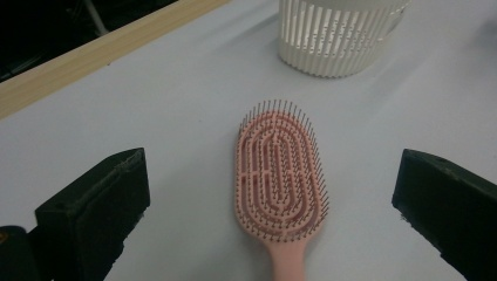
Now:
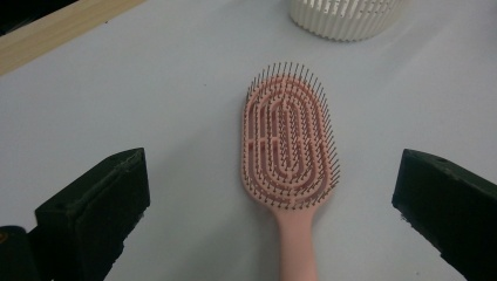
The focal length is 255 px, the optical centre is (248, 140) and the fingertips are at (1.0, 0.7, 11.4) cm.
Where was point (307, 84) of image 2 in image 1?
[296, 119]
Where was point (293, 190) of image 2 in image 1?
[284, 222]
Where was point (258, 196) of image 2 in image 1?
[251, 229]
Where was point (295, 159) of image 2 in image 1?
[286, 192]
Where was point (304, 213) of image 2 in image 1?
[295, 245]
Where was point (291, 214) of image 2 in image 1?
[283, 247]
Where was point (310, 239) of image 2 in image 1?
[302, 271]
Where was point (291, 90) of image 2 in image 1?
[281, 125]
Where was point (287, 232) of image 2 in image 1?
[280, 265]
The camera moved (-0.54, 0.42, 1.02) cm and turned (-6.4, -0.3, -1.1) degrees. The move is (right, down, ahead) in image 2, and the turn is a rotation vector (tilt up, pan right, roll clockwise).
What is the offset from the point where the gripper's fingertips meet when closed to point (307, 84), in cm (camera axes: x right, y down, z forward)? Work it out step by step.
Same point in image 1: (296, 119)
Lens distortion: small
With the camera's turn undone = (296, 119) rotated by (6.4, 0.3, 1.1) degrees = (299, 91)
Parallax in x = 299 - 307 = -8 px, too small to triangulate
Estimated depth ≈ 22.8 cm
Right of the camera = (x - centre x) * depth / focal length = (307 - 248) * 22.8 / 255 = 5.3 cm
Down from the camera = (y - centre y) * depth / focal length = (84 - 140) * 22.8 / 255 = -5.0 cm
From the fingertips = (right, down, depth) - fingertips = (5.3, -5.0, 22.8) - (1.0, 0.7, 11.4) = (4.3, -5.7, 11.4) cm
Between the fingers? no
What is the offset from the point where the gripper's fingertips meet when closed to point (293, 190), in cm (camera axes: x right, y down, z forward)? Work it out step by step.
Same point in image 1: (284, 222)
Lens distortion: small
With the camera's turn undone = (284, 222) rotated by (6.4, 0.3, 1.1) degrees = (283, 192)
Parallax in x = 283 - 293 = -10 px
Pixels from centre = 283 - 248 = 35 px
Depth = (focal length * move right - pixels from centre * move ahead) / parallax = (255 * (-0.54) - 35 * 1.02) / (-10) = (-137.7 - 35.7) / (-10) = -173.4 / (-10) = 17.3 cm
Right of the camera = (x - centre x) * depth / focal length = (293 - 248) * 17.3 / 255 = 3.1 cm
Down from the camera = (y - centre y) * depth / focal length = (190 - 140) * 17.3 / 255 = 3.4 cm
From the fingertips = (right, down, depth) - fingertips = (3.1, 3.4, 17.3) - (1.0, 0.7, 11.4) = (2.1, 2.7, 5.9) cm
Between the fingers? no
